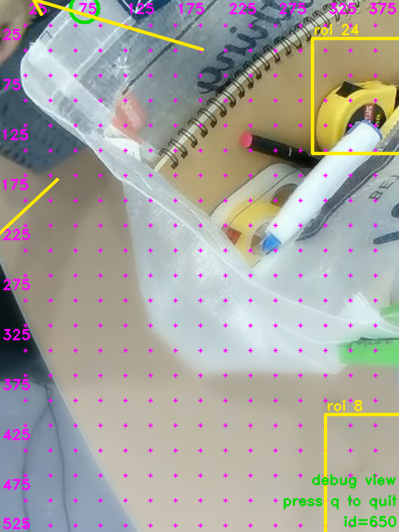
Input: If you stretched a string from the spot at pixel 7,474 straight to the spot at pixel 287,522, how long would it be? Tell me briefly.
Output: Just about 1332mm.
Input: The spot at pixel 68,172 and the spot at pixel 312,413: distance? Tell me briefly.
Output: That's roughly 306mm.
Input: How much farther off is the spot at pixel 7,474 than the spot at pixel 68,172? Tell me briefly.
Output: by 915mm
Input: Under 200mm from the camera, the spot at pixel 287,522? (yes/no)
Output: no
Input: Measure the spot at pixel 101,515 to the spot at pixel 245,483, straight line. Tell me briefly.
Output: They're about 1121mm apart.
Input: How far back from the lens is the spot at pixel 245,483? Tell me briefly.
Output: Close to 335mm.
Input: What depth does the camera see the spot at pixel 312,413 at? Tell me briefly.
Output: Somewhere near 334mm.
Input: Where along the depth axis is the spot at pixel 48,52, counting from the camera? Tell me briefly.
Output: 170mm, roughly.
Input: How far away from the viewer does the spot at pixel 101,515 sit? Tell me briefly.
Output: Close to 1240mm.
